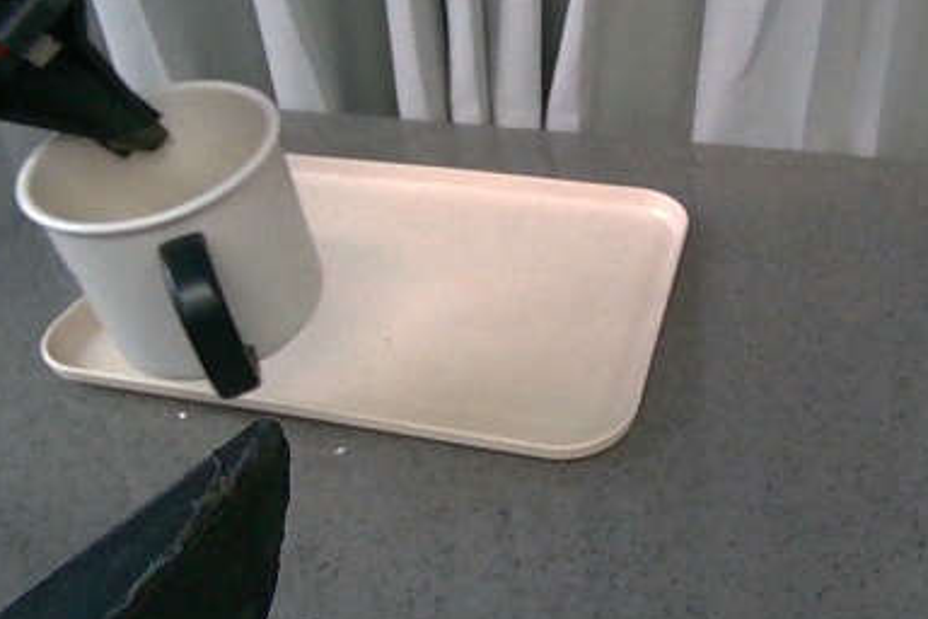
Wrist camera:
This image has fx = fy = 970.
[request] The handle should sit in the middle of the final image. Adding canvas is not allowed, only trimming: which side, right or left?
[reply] right
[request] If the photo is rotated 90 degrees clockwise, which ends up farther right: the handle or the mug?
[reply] the mug
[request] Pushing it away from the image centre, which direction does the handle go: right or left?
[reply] left
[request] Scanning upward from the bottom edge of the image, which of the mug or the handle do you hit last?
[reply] the mug
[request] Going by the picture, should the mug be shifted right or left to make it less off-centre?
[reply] right
